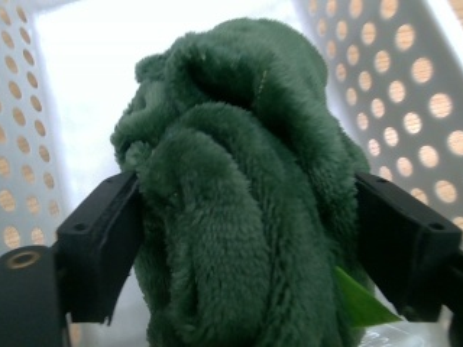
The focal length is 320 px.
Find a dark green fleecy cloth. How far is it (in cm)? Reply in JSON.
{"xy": [229, 139], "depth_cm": 7.7}
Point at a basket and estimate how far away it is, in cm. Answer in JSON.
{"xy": [20, 64], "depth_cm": 15.7}
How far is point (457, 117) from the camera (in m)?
0.101
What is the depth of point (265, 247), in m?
0.066
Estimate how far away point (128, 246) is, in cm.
7.9
